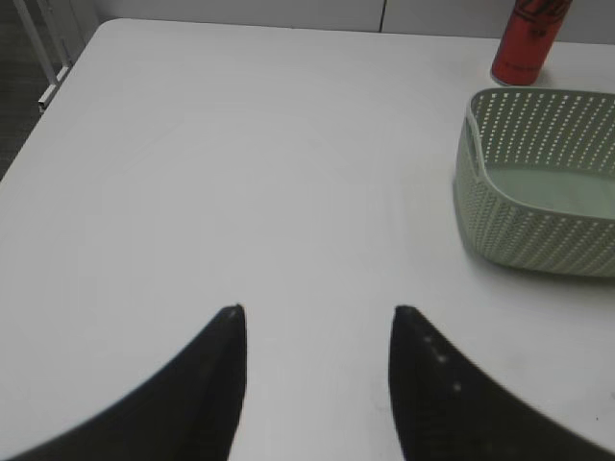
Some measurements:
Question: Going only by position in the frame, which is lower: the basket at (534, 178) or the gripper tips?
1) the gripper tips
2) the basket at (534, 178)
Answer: 1

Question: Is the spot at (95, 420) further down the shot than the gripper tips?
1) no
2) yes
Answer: 2

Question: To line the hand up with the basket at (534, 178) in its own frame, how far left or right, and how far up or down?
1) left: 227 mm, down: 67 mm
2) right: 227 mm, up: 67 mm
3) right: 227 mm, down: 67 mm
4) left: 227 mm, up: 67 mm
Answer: 3

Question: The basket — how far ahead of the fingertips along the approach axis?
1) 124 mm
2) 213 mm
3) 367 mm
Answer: 3

